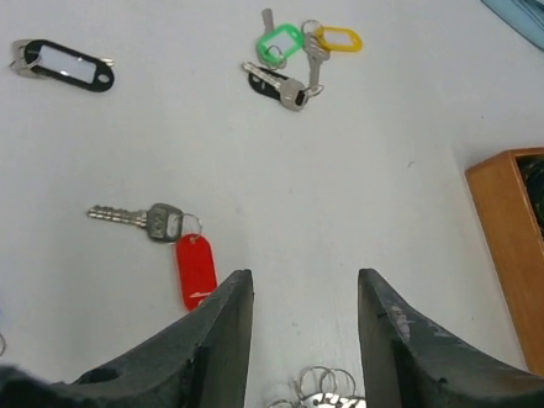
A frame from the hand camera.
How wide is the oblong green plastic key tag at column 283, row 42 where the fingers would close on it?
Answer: 0.023 m
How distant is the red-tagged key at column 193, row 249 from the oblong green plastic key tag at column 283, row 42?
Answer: 0.183 m
